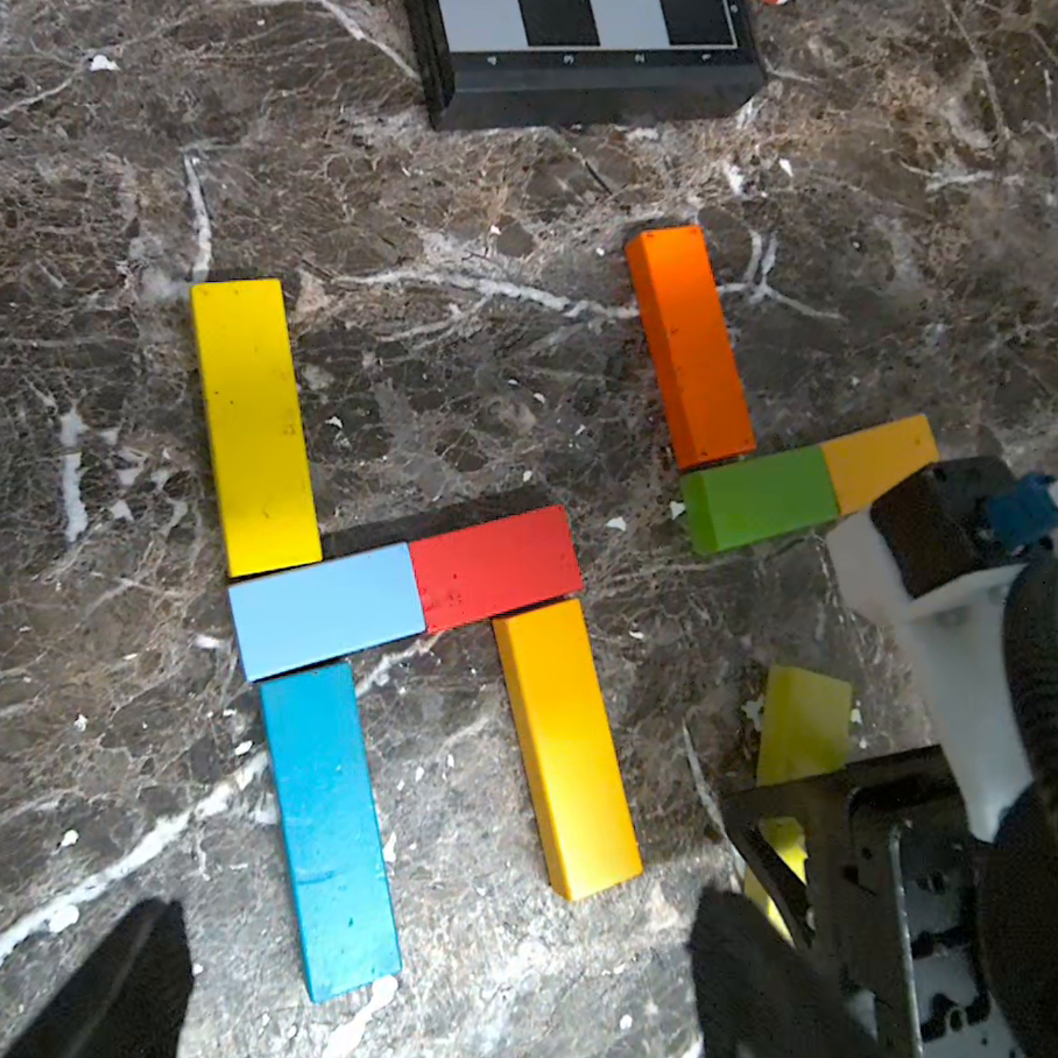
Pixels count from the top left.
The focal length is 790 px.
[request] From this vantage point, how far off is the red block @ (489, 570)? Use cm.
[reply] 27.0
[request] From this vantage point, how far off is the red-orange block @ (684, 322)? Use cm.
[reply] 31.1
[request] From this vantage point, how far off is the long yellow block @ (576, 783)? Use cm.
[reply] 26.8
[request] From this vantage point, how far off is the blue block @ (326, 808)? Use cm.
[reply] 24.3
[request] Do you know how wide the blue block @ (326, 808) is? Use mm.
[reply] 29
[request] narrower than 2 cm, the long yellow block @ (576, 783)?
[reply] Nope
